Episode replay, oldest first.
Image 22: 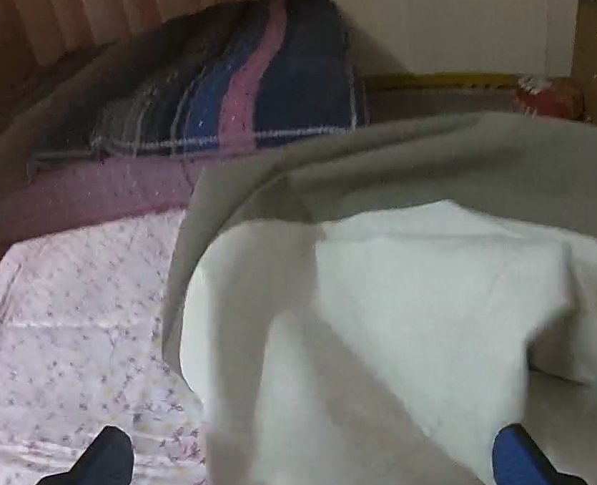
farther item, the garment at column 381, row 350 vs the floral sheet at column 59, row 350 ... floral sheet
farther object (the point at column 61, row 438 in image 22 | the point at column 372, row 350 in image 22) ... point at column 61, row 438 in image 22
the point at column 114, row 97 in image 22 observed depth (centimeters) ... 125.3
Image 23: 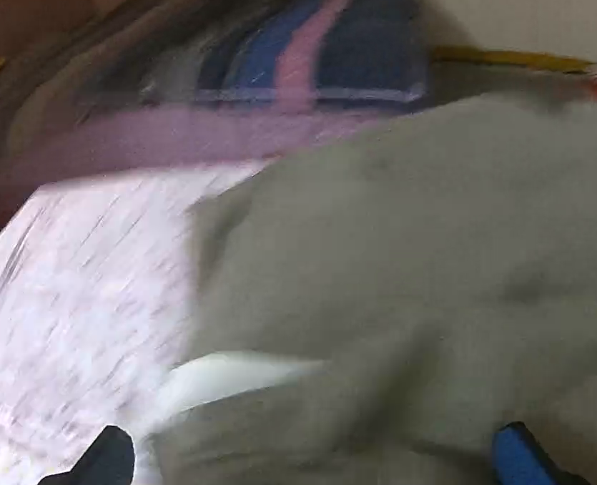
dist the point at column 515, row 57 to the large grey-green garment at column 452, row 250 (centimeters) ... 237.8
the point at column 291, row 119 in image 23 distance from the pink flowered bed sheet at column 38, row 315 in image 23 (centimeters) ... 87.3
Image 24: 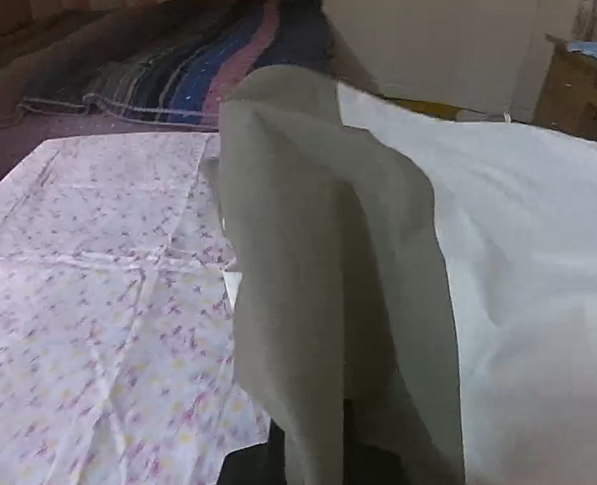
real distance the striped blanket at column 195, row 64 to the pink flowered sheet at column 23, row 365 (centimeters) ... 119.9
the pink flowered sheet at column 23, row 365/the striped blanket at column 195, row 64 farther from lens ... striped blanket
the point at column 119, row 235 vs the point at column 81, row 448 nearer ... point at column 81, row 448
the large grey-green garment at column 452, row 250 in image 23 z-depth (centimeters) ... 14.9
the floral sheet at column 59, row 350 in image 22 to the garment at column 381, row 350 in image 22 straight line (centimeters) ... 19.2
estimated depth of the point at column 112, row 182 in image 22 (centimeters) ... 111.6
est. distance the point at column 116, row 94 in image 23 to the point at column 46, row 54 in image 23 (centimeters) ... 117.8
